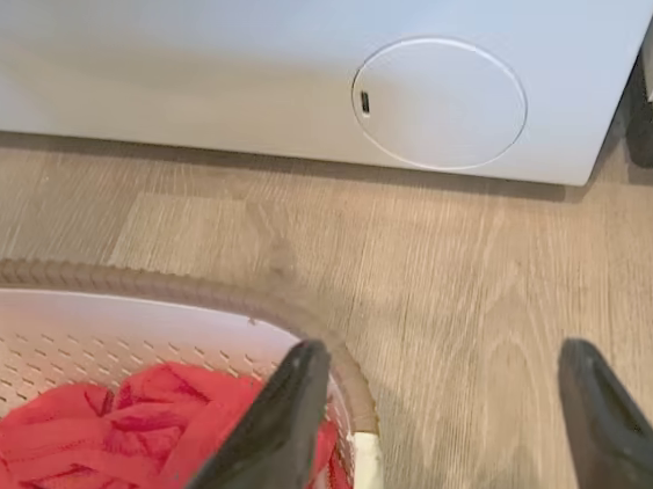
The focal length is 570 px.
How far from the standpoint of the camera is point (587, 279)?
386 millimetres

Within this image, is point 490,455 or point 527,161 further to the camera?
point 527,161

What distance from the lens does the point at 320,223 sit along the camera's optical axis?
1.449ft

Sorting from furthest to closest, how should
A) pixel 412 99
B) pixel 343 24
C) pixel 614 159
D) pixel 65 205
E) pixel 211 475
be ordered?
pixel 65 205
pixel 614 159
pixel 412 99
pixel 343 24
pixel 211 475

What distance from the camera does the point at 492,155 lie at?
1.256 feet

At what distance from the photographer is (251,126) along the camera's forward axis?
414mm

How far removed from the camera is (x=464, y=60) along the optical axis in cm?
31.5

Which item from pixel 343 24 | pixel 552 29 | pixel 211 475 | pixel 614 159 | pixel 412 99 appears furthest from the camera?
pixel 614 159

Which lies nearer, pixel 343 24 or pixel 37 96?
pixel 343 24

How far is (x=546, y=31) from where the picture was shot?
0.943ft

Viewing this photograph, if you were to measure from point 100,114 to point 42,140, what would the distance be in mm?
110

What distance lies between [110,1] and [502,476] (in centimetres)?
35.4

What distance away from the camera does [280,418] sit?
90 mm

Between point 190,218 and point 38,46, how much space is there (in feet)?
0.476

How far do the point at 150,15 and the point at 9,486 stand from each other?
255mm

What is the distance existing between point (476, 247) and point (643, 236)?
129mm

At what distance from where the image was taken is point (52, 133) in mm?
477

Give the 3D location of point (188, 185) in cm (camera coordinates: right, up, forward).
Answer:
(-10.6, 4.5, 47.6)

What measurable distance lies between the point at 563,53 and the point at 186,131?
26.5 cm

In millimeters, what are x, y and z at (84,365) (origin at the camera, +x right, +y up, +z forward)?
(-122, -62, 315)

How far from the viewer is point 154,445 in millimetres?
286

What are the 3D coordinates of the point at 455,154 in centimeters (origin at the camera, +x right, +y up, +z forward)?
(8.8, 6.2, 38.9)
